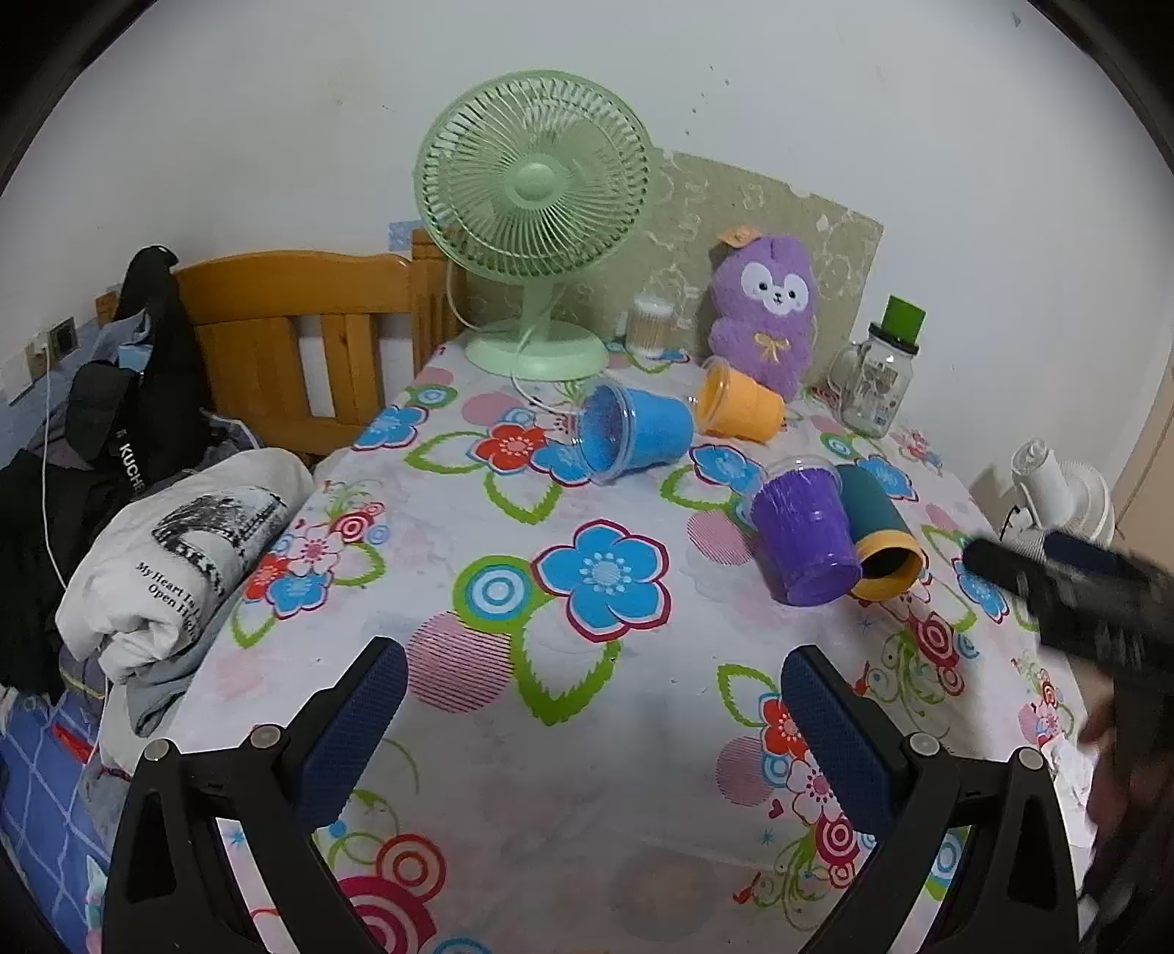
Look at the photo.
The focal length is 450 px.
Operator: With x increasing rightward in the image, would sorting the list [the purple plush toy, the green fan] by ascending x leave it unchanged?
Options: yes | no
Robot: no
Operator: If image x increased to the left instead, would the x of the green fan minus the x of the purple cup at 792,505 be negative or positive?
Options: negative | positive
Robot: positive
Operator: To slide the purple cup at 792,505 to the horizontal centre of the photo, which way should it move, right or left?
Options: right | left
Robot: left
